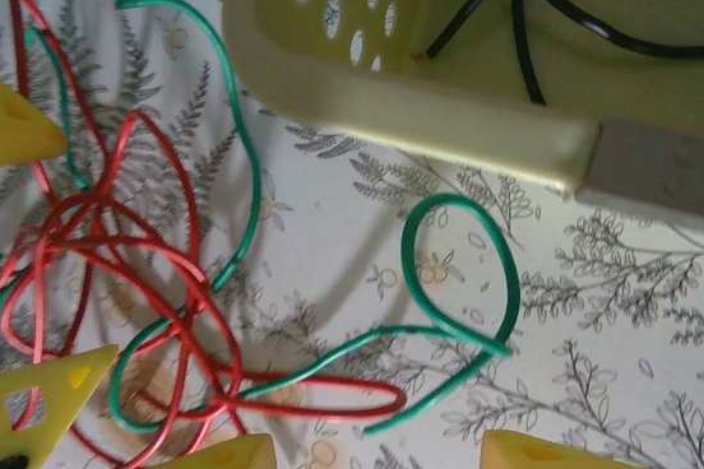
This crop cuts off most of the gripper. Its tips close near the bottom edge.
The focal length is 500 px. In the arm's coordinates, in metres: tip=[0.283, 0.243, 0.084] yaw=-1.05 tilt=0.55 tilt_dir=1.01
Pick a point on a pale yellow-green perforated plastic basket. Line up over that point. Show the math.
Pale yellow-green perforated plastic basket: pixel (310, 26)
Going straight down, the gripper lands at: (435, 387)
Gap right in the image ≈ -0.014 m
Gap up in the image ≈ 0.085 m
Image right, in the arm's axes = (cos(yaw), sin(yaw)) = (cos(-1.05), sin(-1.05)) = (0.498, -0.867)
Image up, in the arm's axes = (-sin(yaw), cos(yaw)) = (0.867, 0.498)
Move = gap right × image right + gap up × image up = -0.014 × (0.498, -0.867) + 0.085 × (0.867, 0.498) = (0.067, 0.054) m
Goal = tip + move = (0.283, 0.243) + (0.067, 0.054) = (0.350, 0.297) m
Length of the move = √(0.067² + 0.054²) = 0.086 m
Lined up before moving (within 0.02 m)? 0.086 ≥ 0.02, so no
